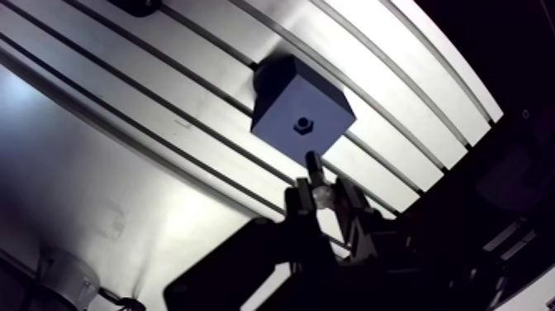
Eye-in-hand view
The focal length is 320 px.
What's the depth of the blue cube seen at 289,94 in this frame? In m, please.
Around 0.283 m.

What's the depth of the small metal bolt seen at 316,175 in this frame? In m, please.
Around 0.184 m.

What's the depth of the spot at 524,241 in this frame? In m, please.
Around 1.892 m.

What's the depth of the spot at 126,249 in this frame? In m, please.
Around 0.501 m.

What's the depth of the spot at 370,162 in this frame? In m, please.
Around 0.404 m.

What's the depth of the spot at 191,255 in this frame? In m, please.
Around 0.501 m.

